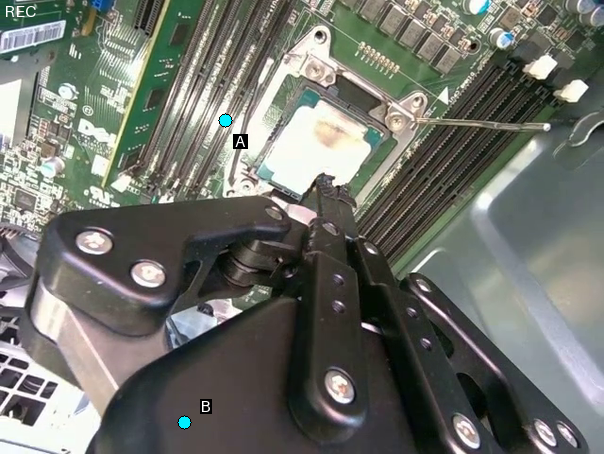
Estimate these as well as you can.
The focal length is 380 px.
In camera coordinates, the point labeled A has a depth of 7 inches.
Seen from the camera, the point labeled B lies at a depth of 2 inches.
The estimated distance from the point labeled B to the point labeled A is 6 inches.
